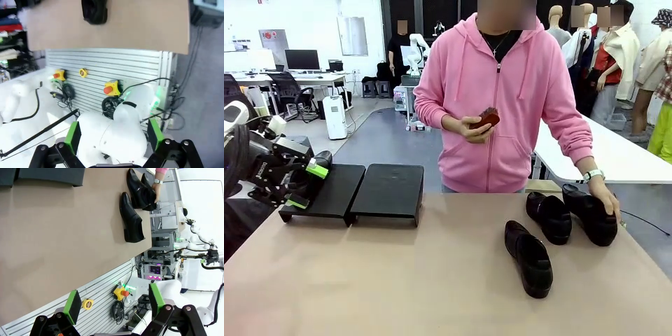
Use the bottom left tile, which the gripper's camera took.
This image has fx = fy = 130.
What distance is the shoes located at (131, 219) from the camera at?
about 61.1 centimetres

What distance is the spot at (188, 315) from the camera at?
about 8.3 centimetres

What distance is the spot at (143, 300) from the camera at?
about 282.9 centimetres

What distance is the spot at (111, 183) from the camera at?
about 56.5 centimetres

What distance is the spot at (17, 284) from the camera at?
about 28.0 centimetres

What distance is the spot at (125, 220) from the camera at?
about 63.8 centimetres

